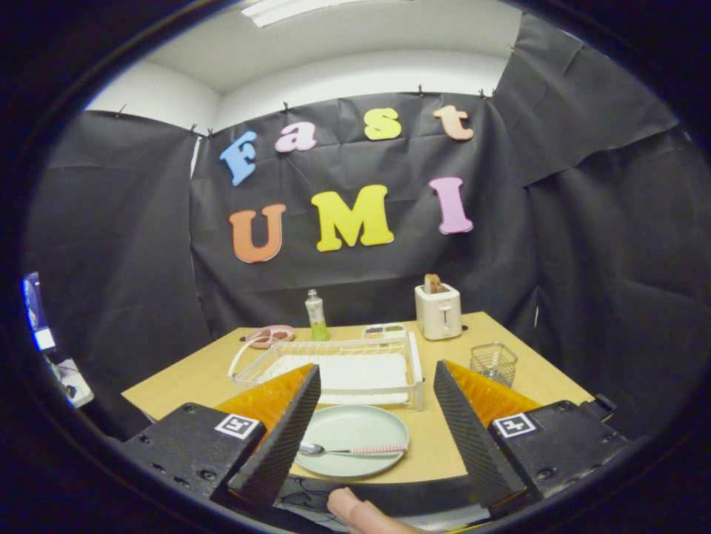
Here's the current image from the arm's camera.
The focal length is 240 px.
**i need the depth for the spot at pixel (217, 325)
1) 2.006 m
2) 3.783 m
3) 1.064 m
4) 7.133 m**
3

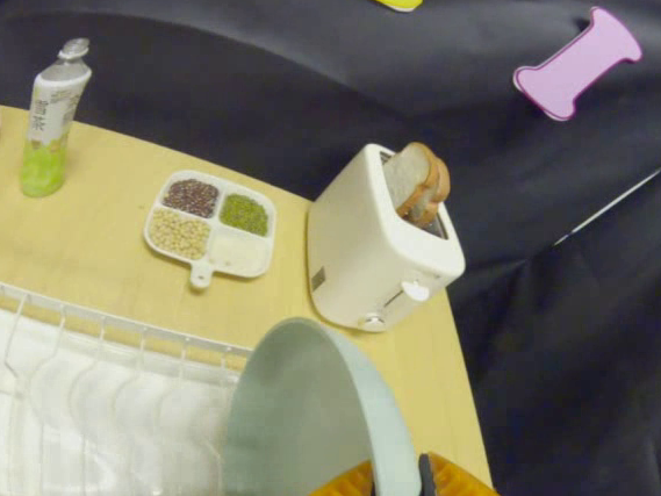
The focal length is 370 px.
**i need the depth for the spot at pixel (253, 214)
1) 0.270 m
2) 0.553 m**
2

